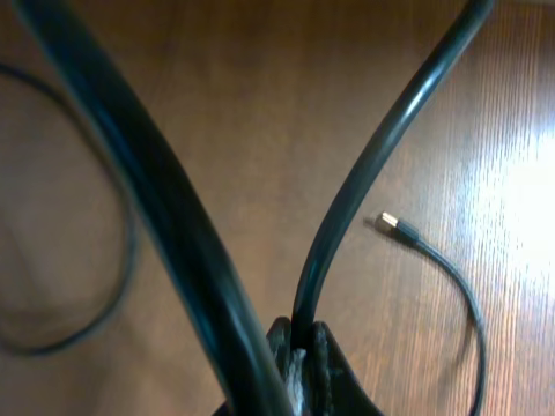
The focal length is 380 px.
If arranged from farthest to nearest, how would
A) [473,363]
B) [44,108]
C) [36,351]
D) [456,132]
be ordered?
[44,108]
[36,351]
[456,132]
[473,363]

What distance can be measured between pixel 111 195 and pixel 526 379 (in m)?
0.35

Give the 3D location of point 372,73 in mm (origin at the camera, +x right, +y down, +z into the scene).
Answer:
(78, -111, 302)

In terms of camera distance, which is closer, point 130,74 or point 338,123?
point 338,123

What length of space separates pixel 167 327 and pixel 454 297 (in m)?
0.22

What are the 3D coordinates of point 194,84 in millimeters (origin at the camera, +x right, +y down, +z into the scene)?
(-70, -105, 323)

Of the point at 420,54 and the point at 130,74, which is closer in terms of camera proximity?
the point at 420,54

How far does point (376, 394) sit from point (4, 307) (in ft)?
1.01

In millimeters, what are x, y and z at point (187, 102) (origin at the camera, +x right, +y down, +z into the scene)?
(-75, -89, 322)

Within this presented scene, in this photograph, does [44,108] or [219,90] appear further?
[44,108]

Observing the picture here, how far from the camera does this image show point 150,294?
0.31 meters

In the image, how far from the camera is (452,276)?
27.3 centimetres

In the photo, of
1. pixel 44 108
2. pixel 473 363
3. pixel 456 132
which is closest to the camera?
pixel 473 363

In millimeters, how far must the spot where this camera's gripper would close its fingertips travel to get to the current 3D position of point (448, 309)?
217

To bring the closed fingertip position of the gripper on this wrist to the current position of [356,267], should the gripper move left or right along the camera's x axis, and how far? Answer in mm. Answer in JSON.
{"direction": "right", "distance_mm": 54}

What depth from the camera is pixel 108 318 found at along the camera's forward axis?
31.0 centimetres

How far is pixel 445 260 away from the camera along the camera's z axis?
10.86 inches

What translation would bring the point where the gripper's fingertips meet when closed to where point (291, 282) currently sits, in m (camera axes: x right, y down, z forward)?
(0.005, 0.023, 0.196)

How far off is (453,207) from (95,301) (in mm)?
294

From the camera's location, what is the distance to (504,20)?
0.29 m

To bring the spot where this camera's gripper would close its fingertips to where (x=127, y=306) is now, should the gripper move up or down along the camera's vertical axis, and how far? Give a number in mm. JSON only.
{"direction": "down", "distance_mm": 45}

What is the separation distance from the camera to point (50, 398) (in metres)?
0.31

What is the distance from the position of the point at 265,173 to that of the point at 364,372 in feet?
0.56

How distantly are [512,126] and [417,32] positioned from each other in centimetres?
10.8

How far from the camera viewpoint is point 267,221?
299 mm

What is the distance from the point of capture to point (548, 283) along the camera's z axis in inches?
10.32

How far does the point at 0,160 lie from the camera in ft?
1.13
